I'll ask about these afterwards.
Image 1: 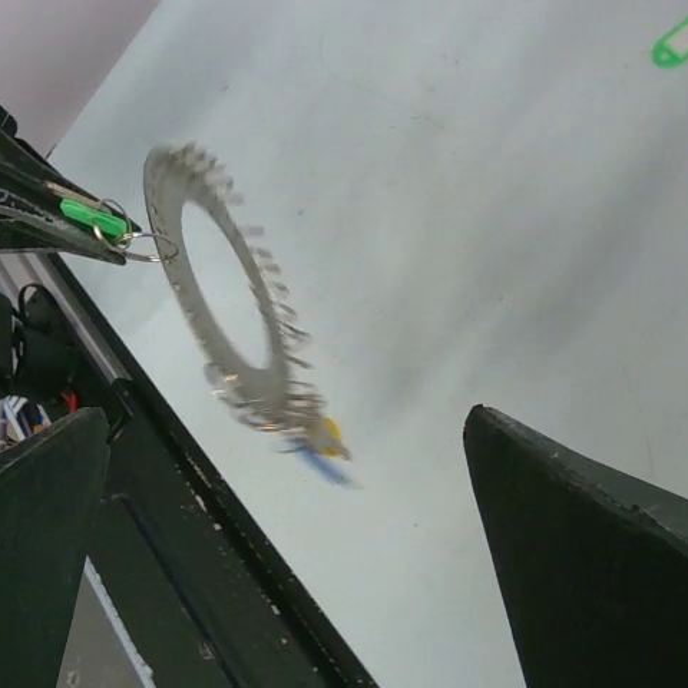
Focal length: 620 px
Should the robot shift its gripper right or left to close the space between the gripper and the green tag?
left
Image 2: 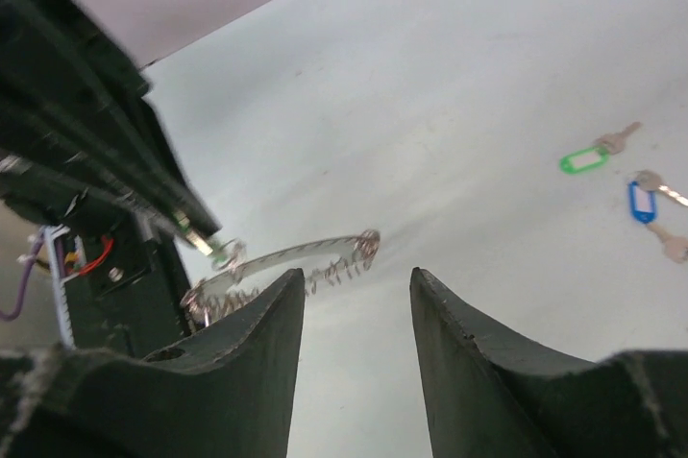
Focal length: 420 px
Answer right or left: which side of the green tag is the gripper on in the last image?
left
